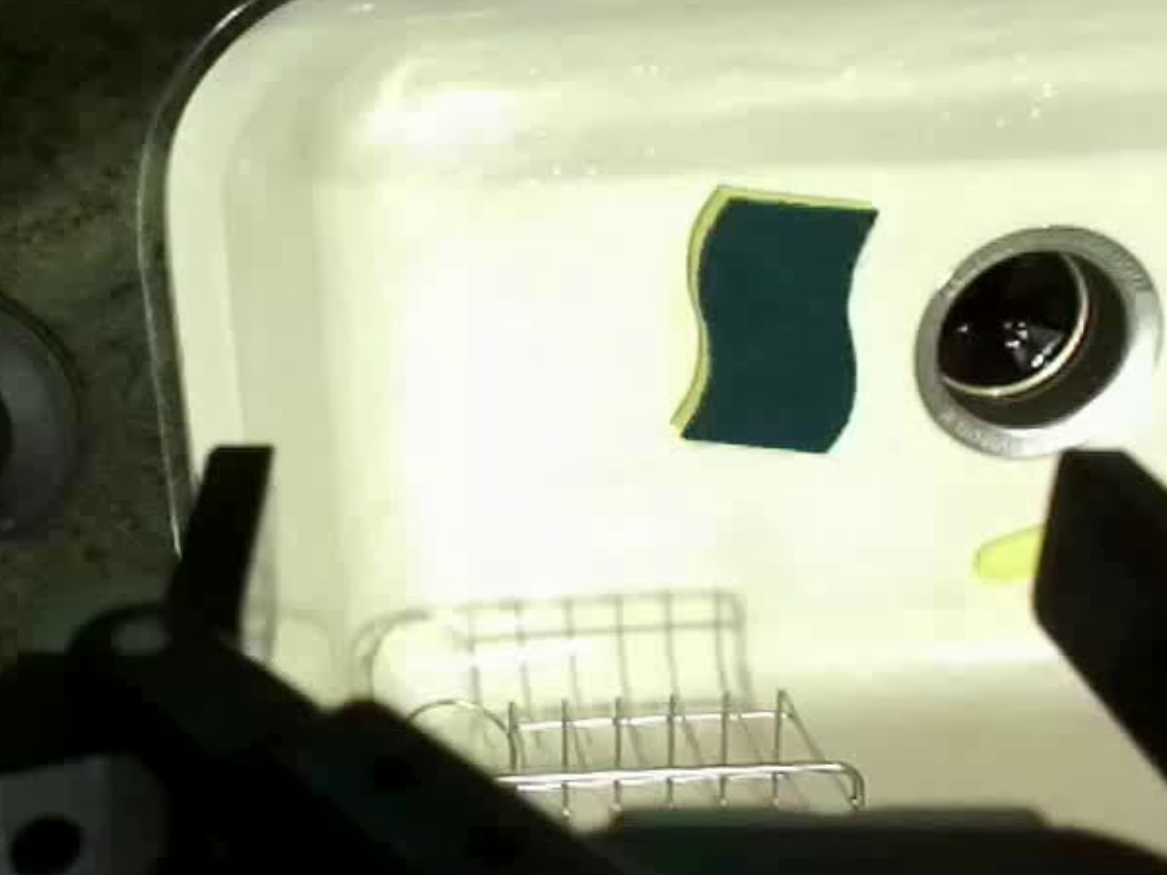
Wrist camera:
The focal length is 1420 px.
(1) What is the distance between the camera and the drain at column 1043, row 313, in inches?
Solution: I'd estimate 26.0 in.
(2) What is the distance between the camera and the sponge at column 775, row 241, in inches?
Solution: I'd estimate 24.9 in.
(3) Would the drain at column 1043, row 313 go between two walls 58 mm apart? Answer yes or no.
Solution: No
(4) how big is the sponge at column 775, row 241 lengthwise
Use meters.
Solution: It's about 0.120 m long.
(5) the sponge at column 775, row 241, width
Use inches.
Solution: Somewhere near 2.7 in.
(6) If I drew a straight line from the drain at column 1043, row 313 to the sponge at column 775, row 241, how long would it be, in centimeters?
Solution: Roughly 13.9 cm in a straight line.
